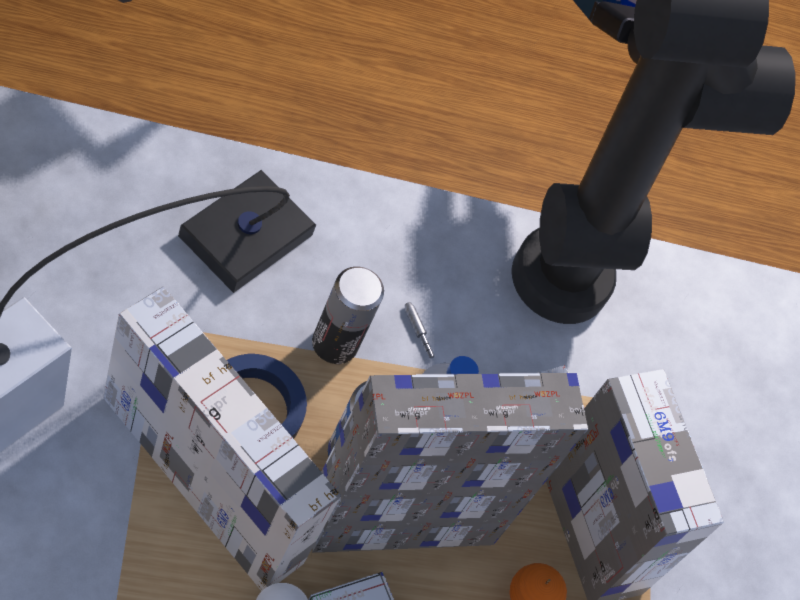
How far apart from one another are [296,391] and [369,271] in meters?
0.155

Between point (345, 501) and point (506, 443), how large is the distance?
181mm

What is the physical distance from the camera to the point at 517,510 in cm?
163.3

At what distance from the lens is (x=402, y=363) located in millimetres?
1803

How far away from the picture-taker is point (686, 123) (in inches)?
64.28

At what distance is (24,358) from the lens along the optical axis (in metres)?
1.547

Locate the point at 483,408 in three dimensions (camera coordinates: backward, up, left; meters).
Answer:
(-1.449, -0.098, -0.075)

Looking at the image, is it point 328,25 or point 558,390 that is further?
point 328,25

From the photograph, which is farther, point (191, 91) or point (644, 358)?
point (191, 91)

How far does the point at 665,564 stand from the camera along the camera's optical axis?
1638mm

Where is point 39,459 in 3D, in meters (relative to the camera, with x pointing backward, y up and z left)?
(-1.647, -0.163, 0.369)

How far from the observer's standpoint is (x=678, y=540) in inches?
61.54

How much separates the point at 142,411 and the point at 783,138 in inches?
74.11

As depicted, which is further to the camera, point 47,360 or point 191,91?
point 191,91

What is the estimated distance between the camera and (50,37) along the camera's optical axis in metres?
2.853

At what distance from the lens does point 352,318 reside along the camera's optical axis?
5.530ft

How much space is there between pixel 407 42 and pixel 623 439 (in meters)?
1.600
